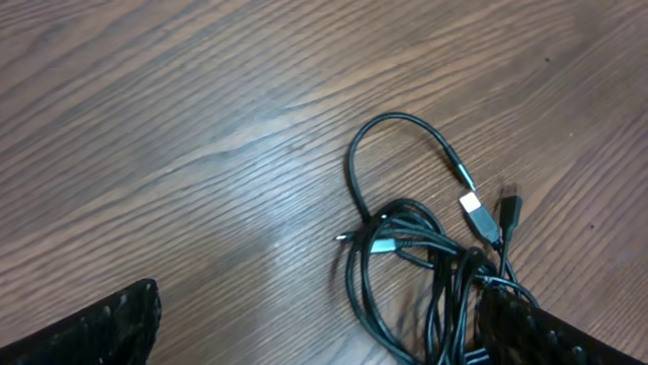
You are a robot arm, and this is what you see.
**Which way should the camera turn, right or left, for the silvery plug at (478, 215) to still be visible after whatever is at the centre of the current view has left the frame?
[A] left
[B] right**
[B]

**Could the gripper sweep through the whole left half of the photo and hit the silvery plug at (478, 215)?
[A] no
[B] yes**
[A]

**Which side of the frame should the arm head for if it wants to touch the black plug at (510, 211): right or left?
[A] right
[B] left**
[A]

